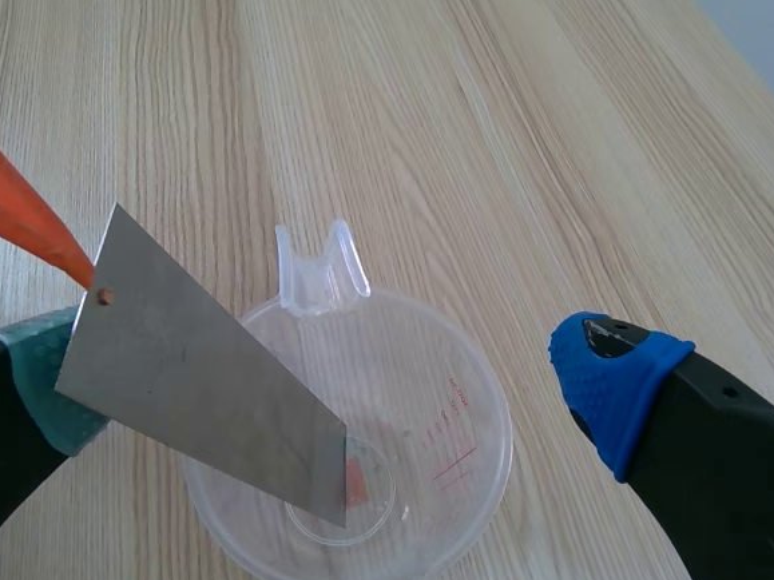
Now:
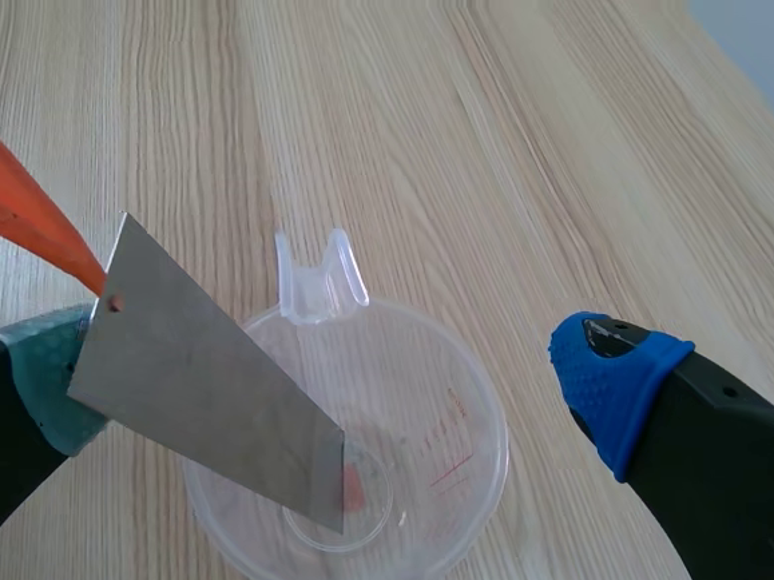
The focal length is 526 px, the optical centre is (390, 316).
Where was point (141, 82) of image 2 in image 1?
[139, 74]
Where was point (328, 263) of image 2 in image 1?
[329, 255]
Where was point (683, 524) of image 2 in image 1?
on the gripper
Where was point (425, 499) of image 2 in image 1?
[428, 492]
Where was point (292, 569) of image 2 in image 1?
[294, 564]
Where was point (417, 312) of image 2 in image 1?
[419, 304]
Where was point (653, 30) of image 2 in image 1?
[657, 17]
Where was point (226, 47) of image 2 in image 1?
[225, 38]
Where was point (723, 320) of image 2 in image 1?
[730, 311]
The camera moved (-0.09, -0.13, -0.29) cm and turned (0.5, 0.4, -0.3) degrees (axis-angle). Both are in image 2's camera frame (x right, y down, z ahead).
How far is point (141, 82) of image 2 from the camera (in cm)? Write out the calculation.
Same point in image 1: (139, 74)
Lens distortion: small
Corrected for the turn = (139, 74) rotated by (-0.5, -0.4, 0.3) degrees = (137, 77)
Shift in y = 77 - 82 = -5 px, too small to triangulate
Depth by eye ≈ 33.4 cm
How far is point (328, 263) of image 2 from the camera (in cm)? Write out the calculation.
Same point in image 1: (329, 255)
Lens distortion: small
Corrected for the turn = (329, 255) rotated by (-0.5, -0.4, 0.3) degrees = (326, 259)
Shift in y = 259 - 263 = -4 px, too small to triangulate
Depth by eye ≈ 28.1 cm
